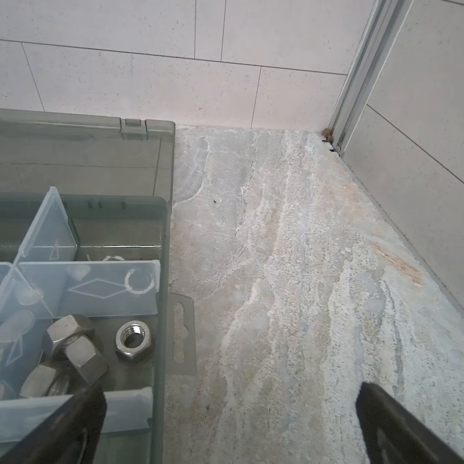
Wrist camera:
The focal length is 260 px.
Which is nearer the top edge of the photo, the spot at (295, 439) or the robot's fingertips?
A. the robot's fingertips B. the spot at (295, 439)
A
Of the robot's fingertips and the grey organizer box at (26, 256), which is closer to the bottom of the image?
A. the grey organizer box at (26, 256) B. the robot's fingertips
B
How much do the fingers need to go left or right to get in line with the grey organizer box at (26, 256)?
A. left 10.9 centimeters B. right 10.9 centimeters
A
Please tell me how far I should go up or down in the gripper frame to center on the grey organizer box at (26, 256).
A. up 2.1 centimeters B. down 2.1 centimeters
A
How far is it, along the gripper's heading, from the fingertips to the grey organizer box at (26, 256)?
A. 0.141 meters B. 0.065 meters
B
